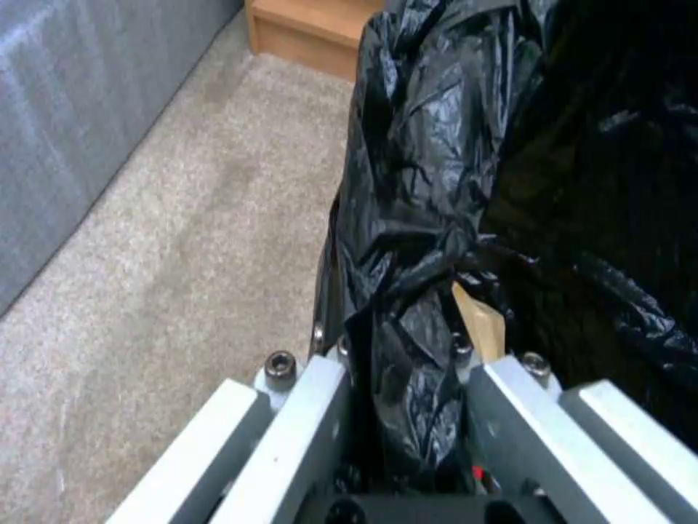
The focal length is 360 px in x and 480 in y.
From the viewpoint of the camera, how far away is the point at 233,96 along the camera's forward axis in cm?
57.8

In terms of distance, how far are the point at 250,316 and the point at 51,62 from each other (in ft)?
0.949

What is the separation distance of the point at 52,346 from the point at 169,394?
0.140 meters

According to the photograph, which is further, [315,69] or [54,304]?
[315,69]

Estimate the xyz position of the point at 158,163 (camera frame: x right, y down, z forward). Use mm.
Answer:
(-273, -106, 507)

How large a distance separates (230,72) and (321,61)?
15.7 centimetres

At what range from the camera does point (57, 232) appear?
42.3cm

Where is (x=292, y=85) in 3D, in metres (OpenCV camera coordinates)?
(-0.093, -0.223, 0.599)

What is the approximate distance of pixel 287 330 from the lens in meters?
0.408

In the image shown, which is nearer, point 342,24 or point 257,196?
point 257,196

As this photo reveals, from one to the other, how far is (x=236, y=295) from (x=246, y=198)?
0.116 m

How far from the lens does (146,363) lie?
0.381m

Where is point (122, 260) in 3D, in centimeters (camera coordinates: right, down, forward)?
(-27.8, -0.1, 43.5)

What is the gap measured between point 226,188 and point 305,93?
192 millimetres

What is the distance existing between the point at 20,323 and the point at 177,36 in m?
0.359

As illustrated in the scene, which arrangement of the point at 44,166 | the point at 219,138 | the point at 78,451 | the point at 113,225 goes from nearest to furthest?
1. the point at 78,451
2. the point at 44,166
3. the point at 113,225
4. the point at 219,138

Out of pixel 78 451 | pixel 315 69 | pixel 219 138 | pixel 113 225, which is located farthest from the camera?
pixel 315 69

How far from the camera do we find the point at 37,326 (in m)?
0.391

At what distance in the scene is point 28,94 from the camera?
1.165 ft

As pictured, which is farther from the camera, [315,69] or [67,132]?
[315,69]

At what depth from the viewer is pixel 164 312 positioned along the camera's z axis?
0.409 meters

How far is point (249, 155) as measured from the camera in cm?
52.4

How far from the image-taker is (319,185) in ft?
1.662
